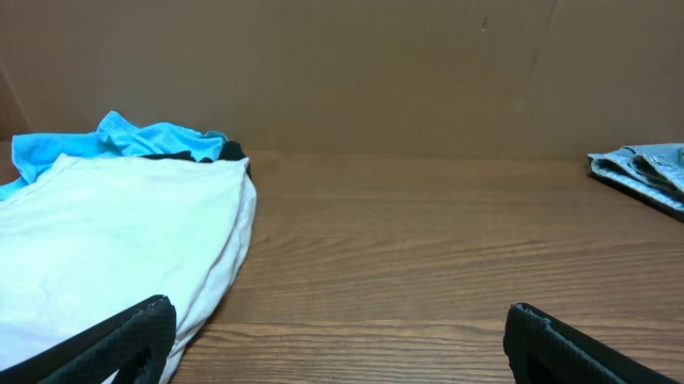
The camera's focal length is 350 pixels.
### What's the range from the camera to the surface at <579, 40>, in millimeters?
541 millimeters

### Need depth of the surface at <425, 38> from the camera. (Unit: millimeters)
524 millimeters

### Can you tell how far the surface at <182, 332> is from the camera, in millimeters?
252 millimeters

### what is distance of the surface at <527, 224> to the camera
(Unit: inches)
18.0 inches

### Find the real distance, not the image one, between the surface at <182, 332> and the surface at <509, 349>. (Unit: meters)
0.235 meters

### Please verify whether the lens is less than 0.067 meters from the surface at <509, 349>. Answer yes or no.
No

